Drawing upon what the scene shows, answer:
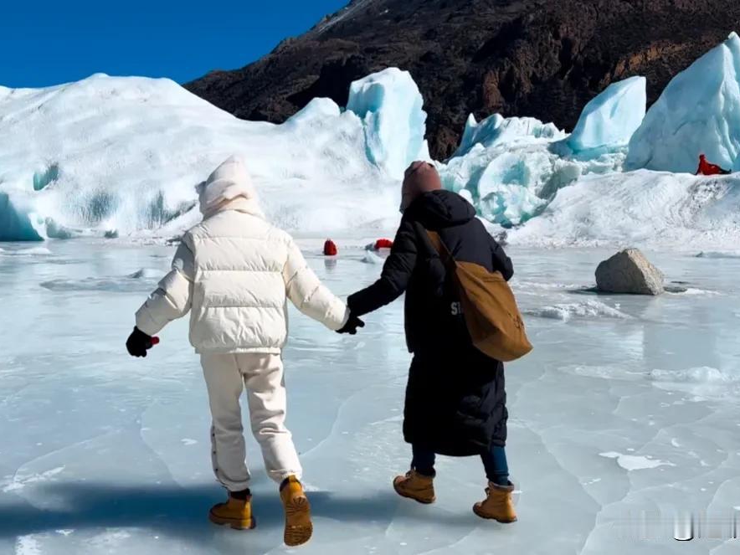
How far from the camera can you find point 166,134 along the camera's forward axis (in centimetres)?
2143

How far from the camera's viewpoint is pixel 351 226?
2025 cm

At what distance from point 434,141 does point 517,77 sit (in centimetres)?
1152

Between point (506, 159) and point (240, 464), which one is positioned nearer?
point (240, 464)

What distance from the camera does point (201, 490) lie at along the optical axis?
248 centimetres

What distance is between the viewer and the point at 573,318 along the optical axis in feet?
19.8

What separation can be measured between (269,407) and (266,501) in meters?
0.42

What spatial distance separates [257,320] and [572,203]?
15393mm

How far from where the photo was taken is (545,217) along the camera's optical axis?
16504mm

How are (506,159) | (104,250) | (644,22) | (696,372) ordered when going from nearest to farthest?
1. (696,372)
2. (104,250)
3. (506,159)
4. (644,22)

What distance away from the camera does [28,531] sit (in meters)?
2.18

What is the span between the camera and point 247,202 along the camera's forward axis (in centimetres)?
223

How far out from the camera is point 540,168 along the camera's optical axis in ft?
85.0

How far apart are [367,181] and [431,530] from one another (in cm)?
2065

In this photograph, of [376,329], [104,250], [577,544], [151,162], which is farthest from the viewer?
[151,162]

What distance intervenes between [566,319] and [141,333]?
4.34m

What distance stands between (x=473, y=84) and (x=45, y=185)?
6233 centimetres

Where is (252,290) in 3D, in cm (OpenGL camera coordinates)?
(-31, -3, -216)

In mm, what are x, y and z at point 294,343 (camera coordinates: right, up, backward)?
(-460, -401, -5055)

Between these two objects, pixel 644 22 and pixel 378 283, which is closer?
pixel 378 283

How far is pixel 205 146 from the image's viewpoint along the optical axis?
21240 millimetres

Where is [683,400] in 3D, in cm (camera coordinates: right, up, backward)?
(131, -52, -354)

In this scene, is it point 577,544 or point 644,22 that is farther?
point 644,22
